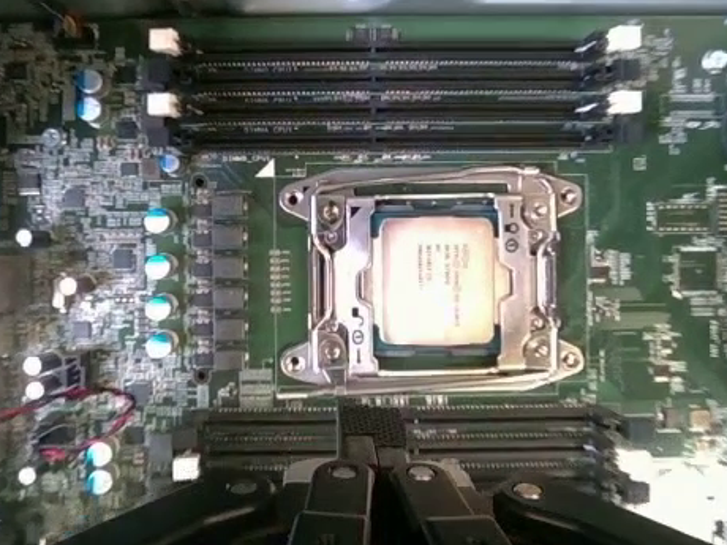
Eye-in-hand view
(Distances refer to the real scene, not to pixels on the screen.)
Please estimate how far pixel x=261, y=334 lies from pixel x=448, y=146. Close to 90 mm.
How far away from the viewer does pixel x=448, y=146 sit? Roughly 212 mm from the viewpoint.
what depth is pixel x=544, y=263 at 212 mm, roughly.
